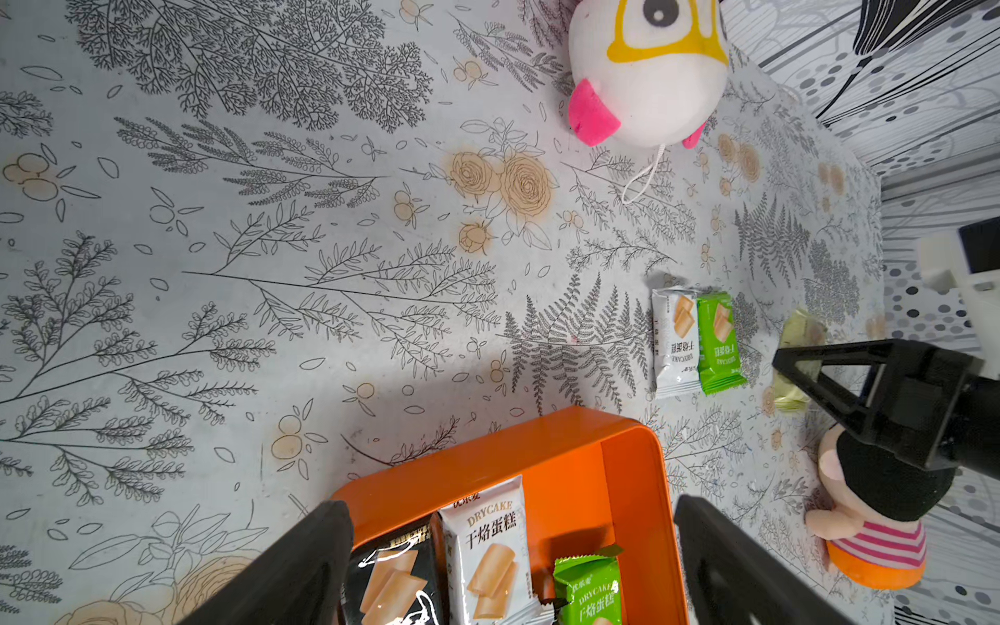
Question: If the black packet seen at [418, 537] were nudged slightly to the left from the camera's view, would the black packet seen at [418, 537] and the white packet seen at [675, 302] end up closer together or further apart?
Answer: further apart

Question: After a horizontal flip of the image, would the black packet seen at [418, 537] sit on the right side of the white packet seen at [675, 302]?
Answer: yes

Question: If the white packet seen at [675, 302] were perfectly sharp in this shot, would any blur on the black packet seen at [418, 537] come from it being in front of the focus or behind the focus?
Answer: in front of the focus

